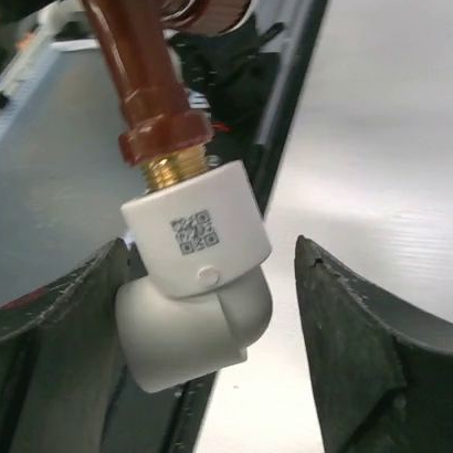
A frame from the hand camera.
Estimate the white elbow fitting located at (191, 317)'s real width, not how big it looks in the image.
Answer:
About 4.6 cm across.
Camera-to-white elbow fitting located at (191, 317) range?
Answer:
Close to 11.8 cm.
